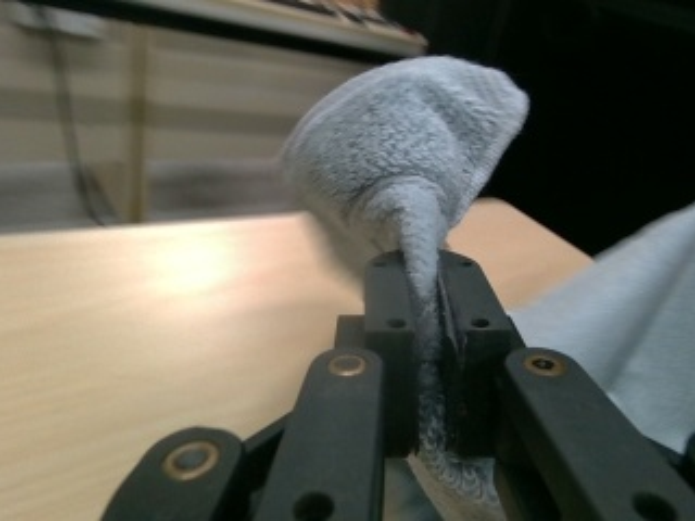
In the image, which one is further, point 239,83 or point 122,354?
point 239,83

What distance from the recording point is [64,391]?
294 millimetres

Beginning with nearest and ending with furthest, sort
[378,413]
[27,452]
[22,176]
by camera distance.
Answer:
[378,413], [27,452], [22,176]

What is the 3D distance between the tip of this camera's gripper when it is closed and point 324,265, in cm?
36.7

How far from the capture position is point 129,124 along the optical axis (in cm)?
140.0

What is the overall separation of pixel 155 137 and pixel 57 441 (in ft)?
4.490

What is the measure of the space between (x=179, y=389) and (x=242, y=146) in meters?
1.469

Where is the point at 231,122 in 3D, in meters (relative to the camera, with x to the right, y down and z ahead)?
(-0.385, -0.461, 1.598)

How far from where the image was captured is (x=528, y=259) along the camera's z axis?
61.4 cm

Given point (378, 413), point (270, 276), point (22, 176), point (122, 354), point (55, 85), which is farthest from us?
point (22, 176)

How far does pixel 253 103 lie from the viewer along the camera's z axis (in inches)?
62.98

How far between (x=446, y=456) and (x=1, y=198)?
5.776 ft

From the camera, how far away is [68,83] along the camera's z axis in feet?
4.087

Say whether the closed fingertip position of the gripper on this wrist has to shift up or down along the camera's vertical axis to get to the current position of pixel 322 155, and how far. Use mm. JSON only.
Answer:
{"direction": "up", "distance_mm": 43}

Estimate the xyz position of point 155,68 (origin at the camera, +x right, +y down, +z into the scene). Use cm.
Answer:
(-53.9, -54.1, 135.3)

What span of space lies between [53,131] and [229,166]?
89.7cm

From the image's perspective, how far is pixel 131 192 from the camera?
1.518 metres

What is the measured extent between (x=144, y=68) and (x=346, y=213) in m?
1.397

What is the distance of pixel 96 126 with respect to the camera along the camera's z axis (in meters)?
1.351

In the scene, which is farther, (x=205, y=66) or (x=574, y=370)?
(x=205, y=66)

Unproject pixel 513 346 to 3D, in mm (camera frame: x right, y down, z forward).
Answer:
(28, 15, 79)

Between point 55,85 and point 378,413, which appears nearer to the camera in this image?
point 378,413

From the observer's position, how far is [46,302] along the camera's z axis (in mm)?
350

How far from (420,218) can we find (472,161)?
0.051m

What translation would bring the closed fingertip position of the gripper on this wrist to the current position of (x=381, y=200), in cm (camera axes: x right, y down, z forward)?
(-0.6, -2.5, 2.7)

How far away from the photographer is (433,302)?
98 millimetres

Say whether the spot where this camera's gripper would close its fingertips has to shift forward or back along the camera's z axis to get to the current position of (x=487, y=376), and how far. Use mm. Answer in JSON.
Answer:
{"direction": "back", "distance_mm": 33}
